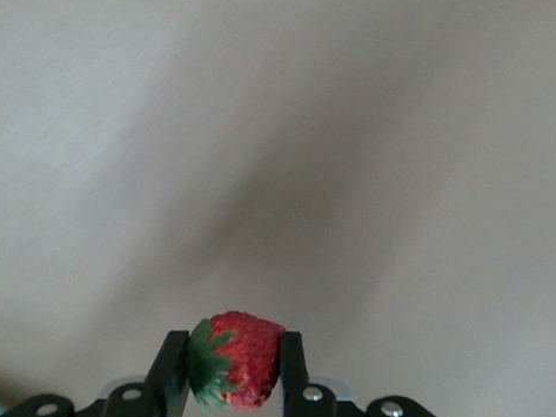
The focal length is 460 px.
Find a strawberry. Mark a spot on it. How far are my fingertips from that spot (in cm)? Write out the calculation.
Where the fingertips would meet: at (232, 358), depth ~ 16.4 cm
Strawberry: at (232, 350), depth ~ 14.3 cm
Ahead = object depth - fingertip depth = 14.3 - 16.4 = -2.1 cm
Right of the fingertips ~ 0.1 cm
Down from the fingertips ~ -1.0 cm
Straight-line distance = sqrt(ahead**2 + right**2 + down**2) = sqrt((-2.1)**2 + 0.1**2 + (-1.0)**2) = 2.3 cm
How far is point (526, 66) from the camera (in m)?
0.27
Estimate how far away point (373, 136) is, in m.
0.26
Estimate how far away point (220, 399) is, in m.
0.14
